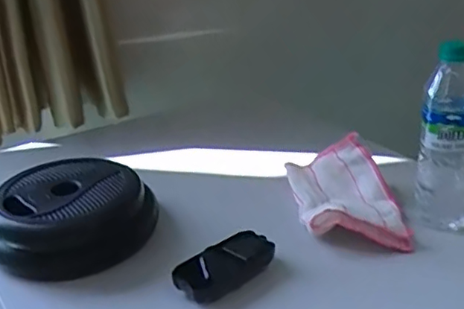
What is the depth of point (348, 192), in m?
0.680
